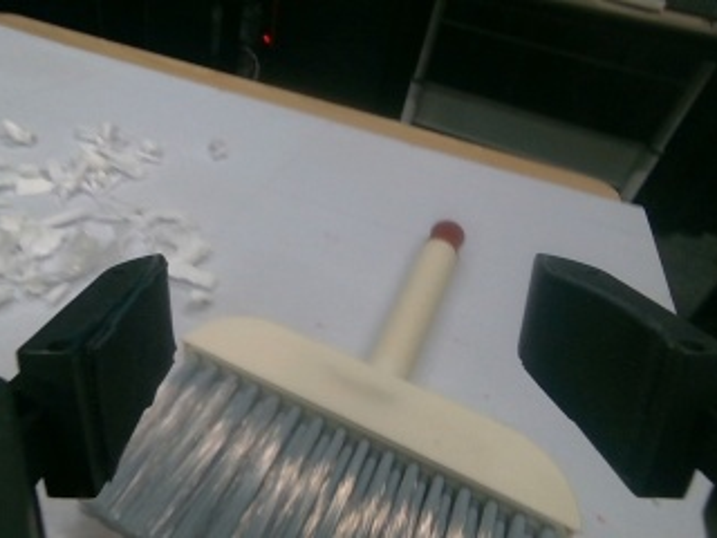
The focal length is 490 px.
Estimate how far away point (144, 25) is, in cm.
154.0
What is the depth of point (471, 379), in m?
0.239
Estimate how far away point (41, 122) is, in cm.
38.5
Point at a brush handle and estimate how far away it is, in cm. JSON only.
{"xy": [397, 350], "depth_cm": 23.9}
